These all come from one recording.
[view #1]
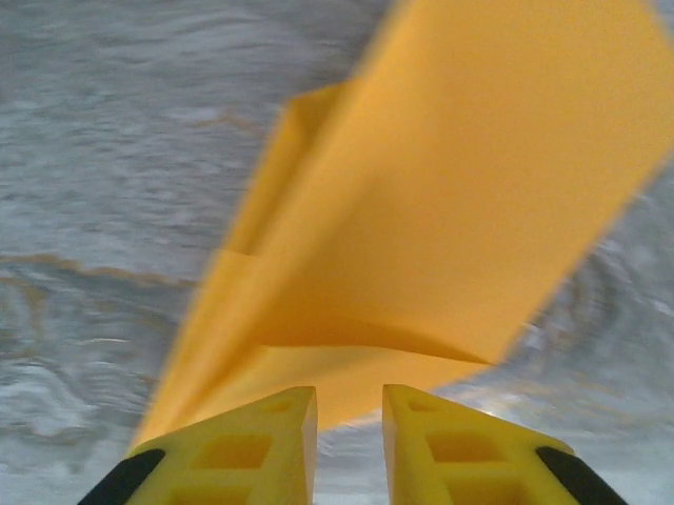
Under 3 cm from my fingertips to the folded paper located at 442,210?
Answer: nope
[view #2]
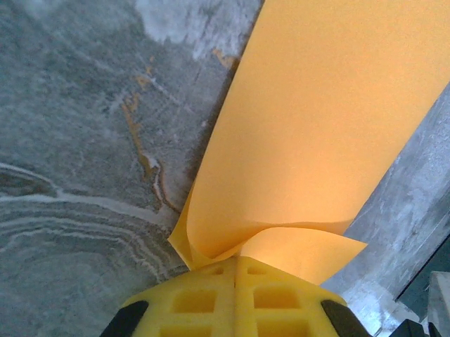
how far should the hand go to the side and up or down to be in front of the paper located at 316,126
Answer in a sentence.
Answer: Lining up the fingers on the paper located at 316,126 means moving them 2 cm to the right and 5 cm up.
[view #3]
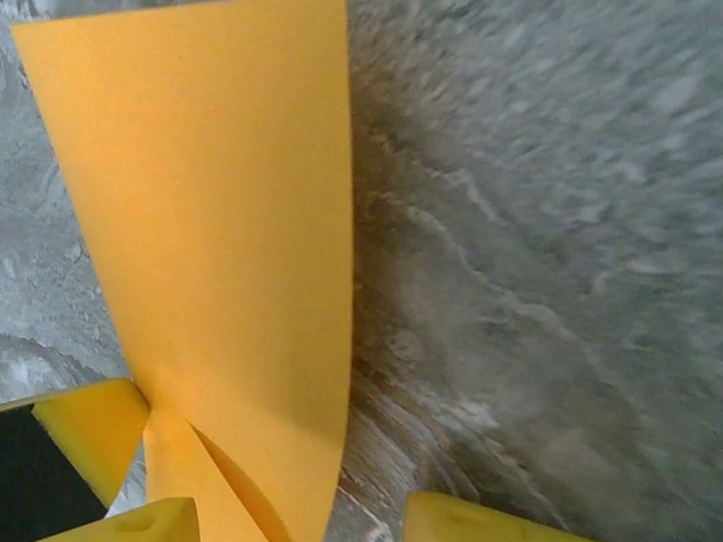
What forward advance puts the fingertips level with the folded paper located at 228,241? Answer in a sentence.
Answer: The forward distance from the fingertips along the approach axis to the folded paper located at 228,241 is 3 cm.
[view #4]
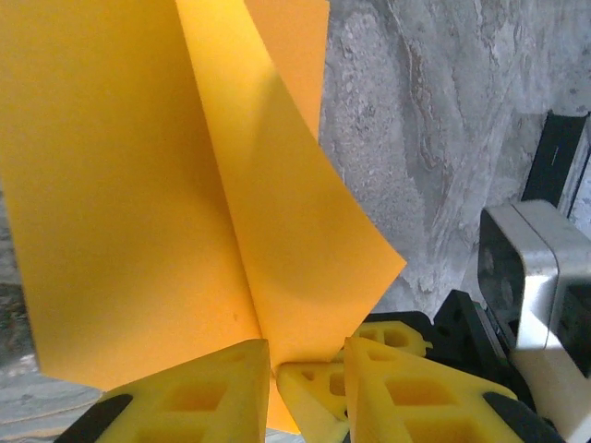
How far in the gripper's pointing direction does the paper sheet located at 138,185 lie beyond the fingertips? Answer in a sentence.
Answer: The forward distance from the fingertips along the approach axis to the paper sheet located at 138,185 is 2 cm.
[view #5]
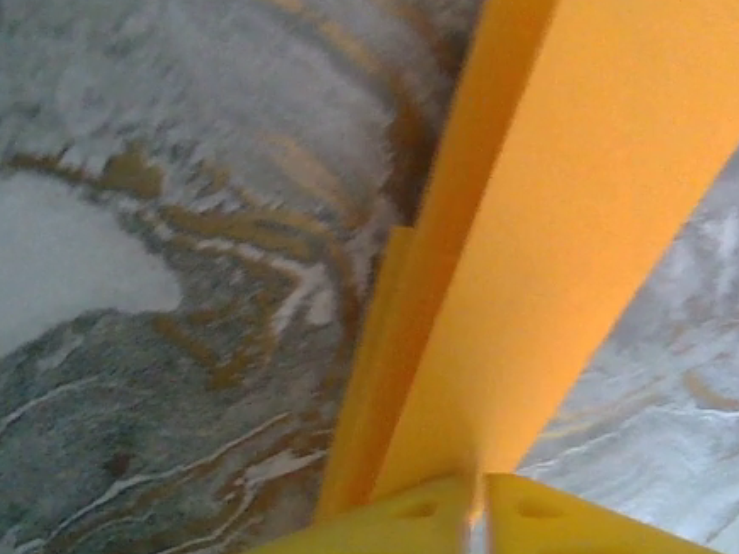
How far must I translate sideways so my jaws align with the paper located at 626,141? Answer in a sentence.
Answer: The left/right displacement of the paper located at 626,141 relative to the tool tip is 2 cm to the right.
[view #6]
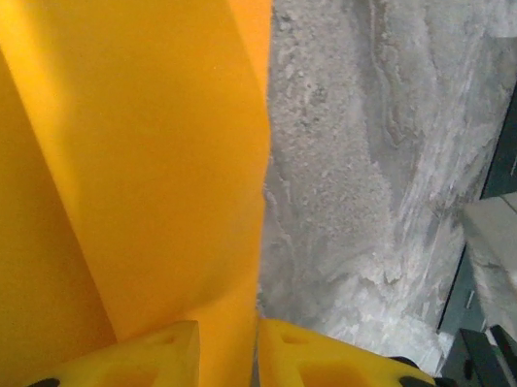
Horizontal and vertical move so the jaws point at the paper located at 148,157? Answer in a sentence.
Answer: To point right at the paper located at 148,157, I need to shift 2 cm to the left and 5 cm up.
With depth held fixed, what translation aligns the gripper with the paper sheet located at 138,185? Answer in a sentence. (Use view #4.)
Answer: Pointing the fingers straight at the paper sheet located at 138,185 calls for a shift of 4 cm to the left and 4 cm up.
